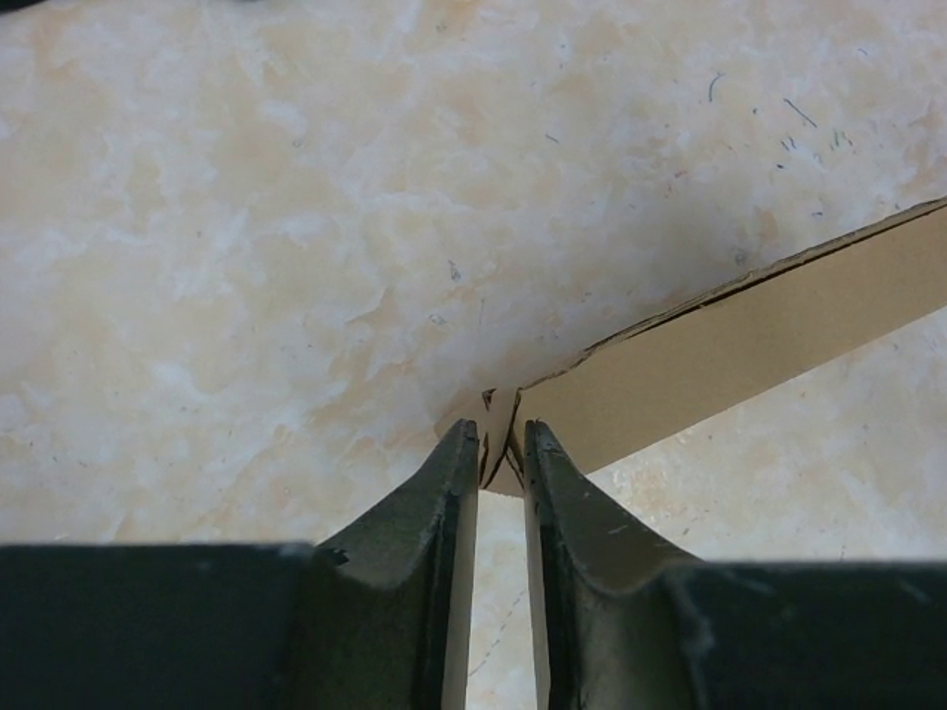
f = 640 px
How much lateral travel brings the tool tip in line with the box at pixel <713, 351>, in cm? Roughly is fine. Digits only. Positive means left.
-6
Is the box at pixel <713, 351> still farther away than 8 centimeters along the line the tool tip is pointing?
no
